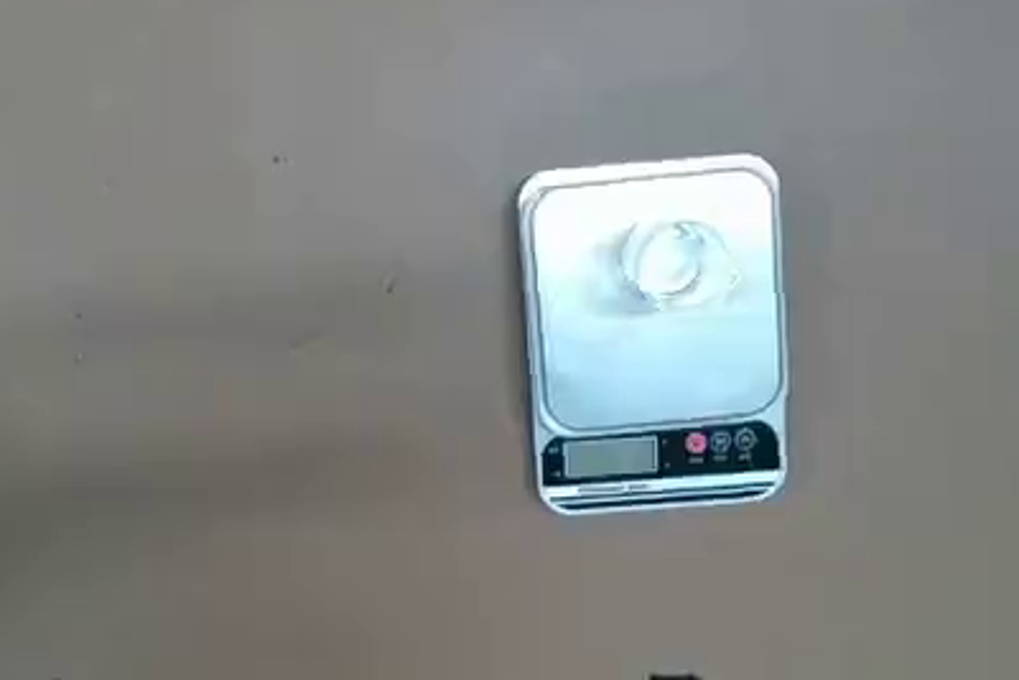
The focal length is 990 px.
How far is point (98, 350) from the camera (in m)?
0.600
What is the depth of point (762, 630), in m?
0.614
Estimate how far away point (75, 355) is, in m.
0.601
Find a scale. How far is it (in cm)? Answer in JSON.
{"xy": [648, 258], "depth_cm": 54.7}
